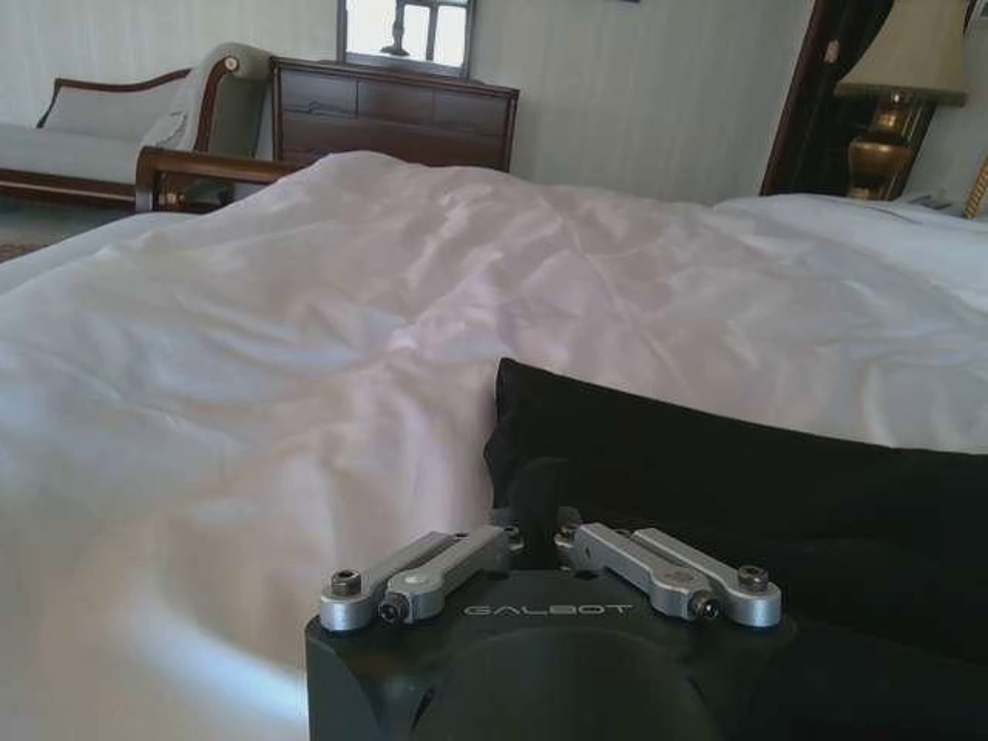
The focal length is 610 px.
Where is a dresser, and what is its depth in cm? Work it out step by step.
Location: (409, 116)
Edge pixels: (273, 109), (512, 134)
Size in pixels = sqrt((512 - 273)^2 + (134 - 109)^2) = 240 px
Real size: about 113.7 cm
Depth = focal length * real size / size in pixels = 610 * 113.7 / 240 = 289.0 cm
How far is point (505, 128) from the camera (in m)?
2.96
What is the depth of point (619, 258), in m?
0.80
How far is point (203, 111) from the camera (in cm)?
259.0
